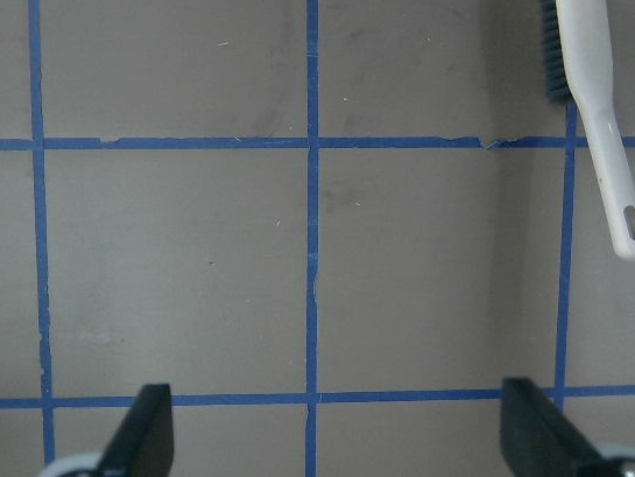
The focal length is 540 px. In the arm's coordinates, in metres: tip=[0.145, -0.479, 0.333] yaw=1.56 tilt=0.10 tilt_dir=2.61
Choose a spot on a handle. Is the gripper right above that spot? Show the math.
Handle: at (623, 211)
Where the gripper would land: (293, 255)
Gap right in the image ≈ 0.258 m
Gap up in the image ≈ 0.037 m
Image right, in the arm's axes = (cos(yaw), sin(yaw)) = (cos(1.56), sin(1.56)) = (0.011, 1.000)
Image up, in the arm's axes = (-sin(yaw), cos(yaw)) = (-1.000, 0.011)
Move = gap right · image right + gap up · image up = 0.258 · (0.011, 1.000) + 0.037 · (-1.000, 0.011) = (-0.034, 0.258) m
Target = tip + move = (0.145, -0.479) + (-0.034, 0.258) = (0.111, -0.221) m
Length of the move = √((-0.034)² + 0.258²) = 0.260 m
Lined up (within 0.02 m)? 0.260 ≥ 0.02, so no
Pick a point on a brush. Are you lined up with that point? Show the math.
Brush: at (577, 48)
Where the gripper would land: (293, 255)
Gap right in the image ≈ 0.232 m
Gap up in the image ≈ 0.169 m
Image right, in the arm's axes = (cos(yaw), sin(yaw)) = (cos(1.56), sin(1.56)) = (0.011, 1.000)
Image up, in the arm's axes = (-sin(yaw), cos(yaw)) = (-1.000, 0.011)
Move = gap right · image right + gap up · image up = 0.232 · (0.011, 1.000) + 0.169 · (-1.000, 0.011) = (-0.166, 0.234) m
Target = tip + move = (0.145, -0.479) + (-0.166, 0.234) = (-0.021, -0.245) m
Length of the move = √((-0.166)² + 0.234²) = 0.287 m
Lined up (within 0.02 m)? 0.287 ≥ 0.02, so no
